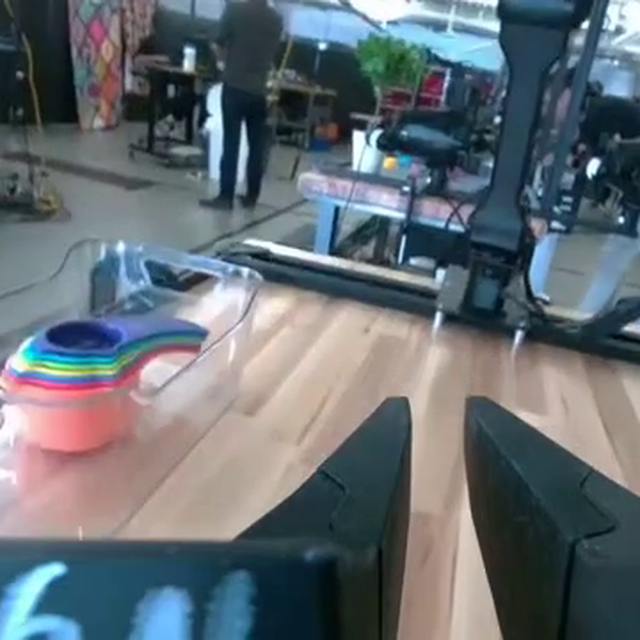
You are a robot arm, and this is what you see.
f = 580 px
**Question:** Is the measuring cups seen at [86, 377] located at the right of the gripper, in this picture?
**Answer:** No

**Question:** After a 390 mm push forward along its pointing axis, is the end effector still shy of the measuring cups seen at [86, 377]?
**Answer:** No

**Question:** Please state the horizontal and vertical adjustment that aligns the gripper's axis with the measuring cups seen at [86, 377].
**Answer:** Left by 209 mm / down by 104 mm

